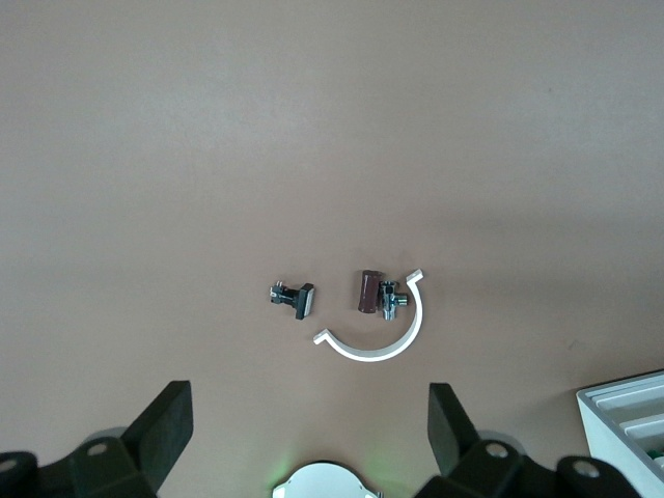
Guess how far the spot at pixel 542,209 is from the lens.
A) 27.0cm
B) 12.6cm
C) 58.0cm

C) 58.0cm

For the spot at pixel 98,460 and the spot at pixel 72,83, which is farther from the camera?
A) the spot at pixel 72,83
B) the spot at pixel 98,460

A) the spot at pixel 72,83

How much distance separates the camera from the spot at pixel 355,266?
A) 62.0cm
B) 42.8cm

A) 62.0cm

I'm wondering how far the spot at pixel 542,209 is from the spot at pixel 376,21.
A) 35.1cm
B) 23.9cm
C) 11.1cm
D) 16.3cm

A) 35.1cm

